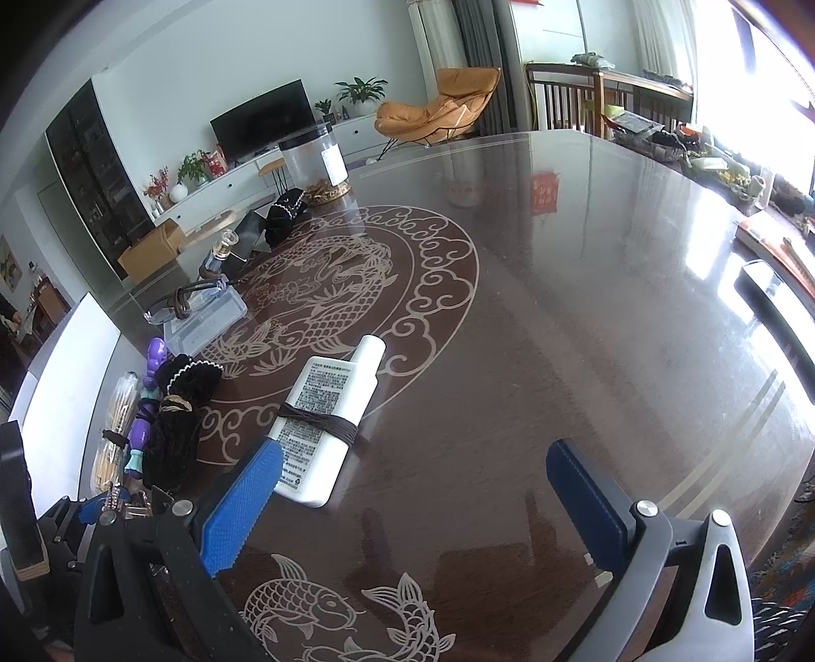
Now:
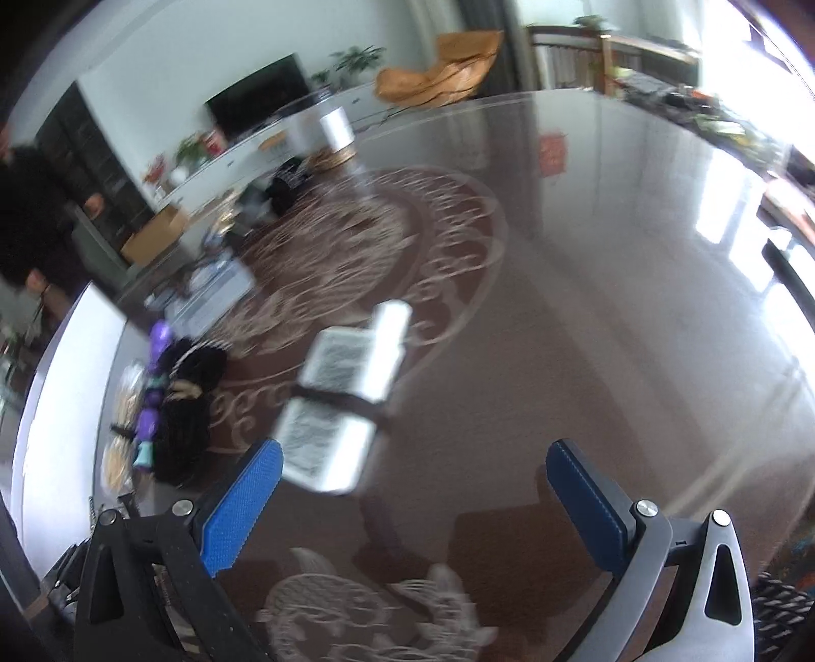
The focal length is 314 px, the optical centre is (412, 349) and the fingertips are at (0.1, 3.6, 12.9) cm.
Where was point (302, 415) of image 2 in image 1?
[286, 434]
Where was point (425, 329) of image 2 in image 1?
[403, 362]
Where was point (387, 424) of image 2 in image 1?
[364, 446]
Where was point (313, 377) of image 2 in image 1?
[297, 400]
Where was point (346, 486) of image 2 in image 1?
[323, 499]
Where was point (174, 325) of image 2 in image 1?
[170, 343]
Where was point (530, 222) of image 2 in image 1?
[518, 260]
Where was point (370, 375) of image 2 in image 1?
[350, 401]
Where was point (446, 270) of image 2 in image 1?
[427, 308]
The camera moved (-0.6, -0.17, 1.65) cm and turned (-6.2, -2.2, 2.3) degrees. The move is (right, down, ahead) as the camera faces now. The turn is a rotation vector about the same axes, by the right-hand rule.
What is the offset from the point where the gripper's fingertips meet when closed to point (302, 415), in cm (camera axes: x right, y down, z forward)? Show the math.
In image 1: (286, 434)
Lens distortion: too large to triangulate
Depth: about 14.8 cm
Right of the camera: about -5.5 cm
Down from the camera: about 3.3 cm
Offset = (right, down, depth) - fingertips = (-5.5, 3.3, 14.8) - (0.1, 3.6, 12.9) = (-5.6, -0.3, 1.9) cm
Between the fingers? no
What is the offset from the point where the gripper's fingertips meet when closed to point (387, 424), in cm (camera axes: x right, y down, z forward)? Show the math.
In image 1: (364, 446)
Lens distortion: too large to triangulate
Depth: about 15.4 cm
Right of the camera = (x - centre x) * depth / focal length = (387 - 412) * 15.4 / 314 = -1.2 cm
Down from the camera = (y - centre y) * depth / focal length = (424 - 349) * 15.4 / 314 = 3.7 cm
Offset = (right, down, depth) - fingertips = (-1.2, 3.7, 15.4) - (0.1, 3.6, 12.9) = (-1.3, 0.1, 2.5) cm
Between the fingers? no
